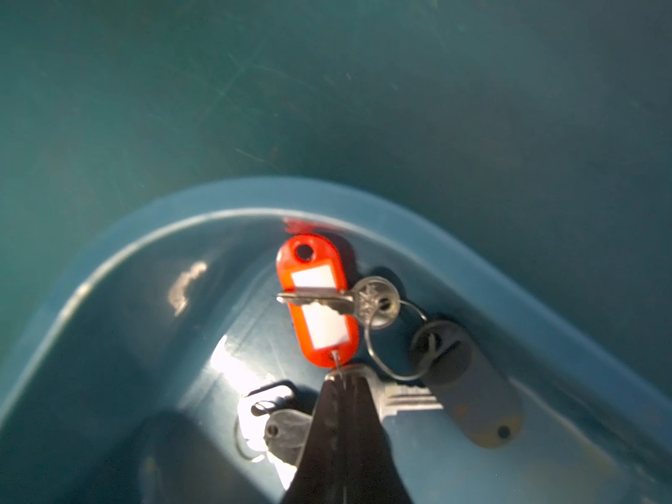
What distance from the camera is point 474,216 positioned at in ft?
0.343

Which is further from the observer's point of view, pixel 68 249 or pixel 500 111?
pixel 68 249

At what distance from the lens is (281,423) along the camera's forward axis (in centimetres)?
10.6

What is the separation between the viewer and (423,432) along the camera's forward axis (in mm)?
110

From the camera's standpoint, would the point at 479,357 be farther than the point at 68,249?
No

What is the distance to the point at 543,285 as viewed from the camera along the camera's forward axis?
10.4 centimetres

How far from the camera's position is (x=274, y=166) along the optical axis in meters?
0.111

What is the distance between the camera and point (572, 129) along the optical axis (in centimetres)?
9.9

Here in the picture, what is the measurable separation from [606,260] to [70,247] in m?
0.213

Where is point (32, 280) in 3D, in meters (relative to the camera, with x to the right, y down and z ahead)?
(-0.137, 0.012, 0.125)

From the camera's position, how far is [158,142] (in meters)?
0.115

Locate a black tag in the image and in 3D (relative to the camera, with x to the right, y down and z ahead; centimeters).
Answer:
[465, 384], at (4.5, 4.3, 10.1)

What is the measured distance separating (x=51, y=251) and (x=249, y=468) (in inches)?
4.83

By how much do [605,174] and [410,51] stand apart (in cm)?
7.9

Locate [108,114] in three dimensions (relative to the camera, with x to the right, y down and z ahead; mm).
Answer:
(-97, -55, 116)

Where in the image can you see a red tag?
(323, 326)

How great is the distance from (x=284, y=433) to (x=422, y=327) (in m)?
0.062

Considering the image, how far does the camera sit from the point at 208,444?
0.378 ft
